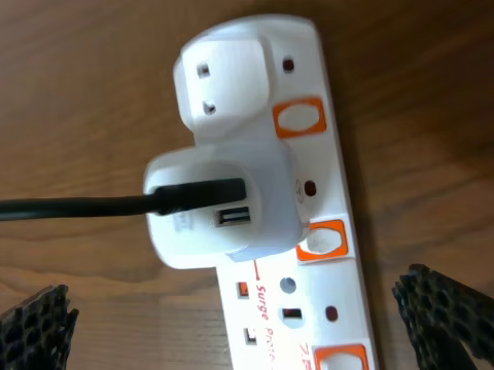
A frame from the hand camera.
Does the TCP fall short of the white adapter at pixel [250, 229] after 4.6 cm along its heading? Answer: No
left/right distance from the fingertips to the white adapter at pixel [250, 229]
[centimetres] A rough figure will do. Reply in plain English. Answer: Looks like 1 cm to the right.
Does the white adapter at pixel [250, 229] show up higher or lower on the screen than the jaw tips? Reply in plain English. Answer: The white adapter at pixel [250, 229] is higher in the shot.
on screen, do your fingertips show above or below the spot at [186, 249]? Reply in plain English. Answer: The fingertips appear below the spot at [186, 249] in the image.
